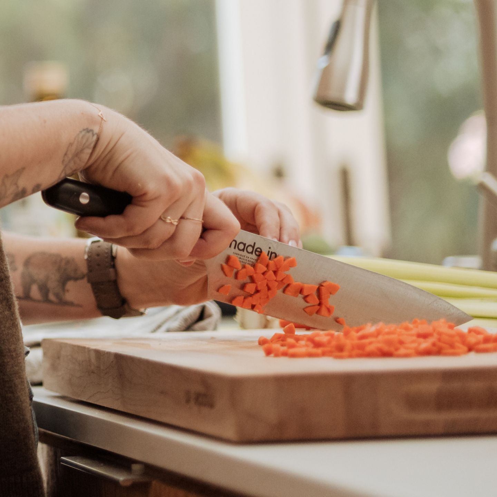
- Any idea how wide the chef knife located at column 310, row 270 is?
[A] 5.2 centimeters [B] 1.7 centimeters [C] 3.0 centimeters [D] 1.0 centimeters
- [A] 5.2 centimeters
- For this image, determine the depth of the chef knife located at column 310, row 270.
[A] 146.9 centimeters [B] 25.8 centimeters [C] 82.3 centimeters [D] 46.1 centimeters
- [C] 82.3 centimeters
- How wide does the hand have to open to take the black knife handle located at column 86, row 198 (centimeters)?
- 2.1 centimeters
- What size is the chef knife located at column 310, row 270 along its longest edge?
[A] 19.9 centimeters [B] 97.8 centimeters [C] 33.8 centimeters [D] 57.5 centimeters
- [C] 33.8 centimeters
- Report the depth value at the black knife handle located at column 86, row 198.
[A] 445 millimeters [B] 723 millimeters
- [B] 723 millimeters
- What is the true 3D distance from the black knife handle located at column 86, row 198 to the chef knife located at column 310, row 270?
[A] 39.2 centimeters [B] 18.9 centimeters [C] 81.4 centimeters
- [B] 18.9 centimeters
